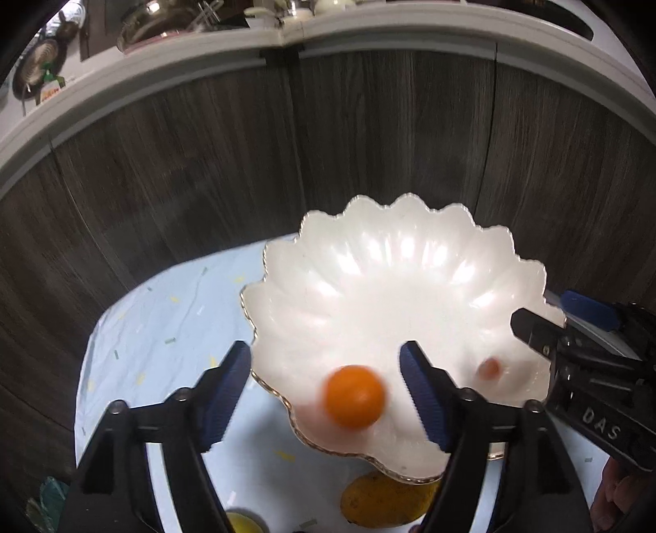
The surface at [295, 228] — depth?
Depth: 24.6 in.
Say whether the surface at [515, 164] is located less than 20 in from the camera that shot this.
yep
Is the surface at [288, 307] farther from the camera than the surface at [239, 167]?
nope
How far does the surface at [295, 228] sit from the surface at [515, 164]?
Looks like 19.9 in.
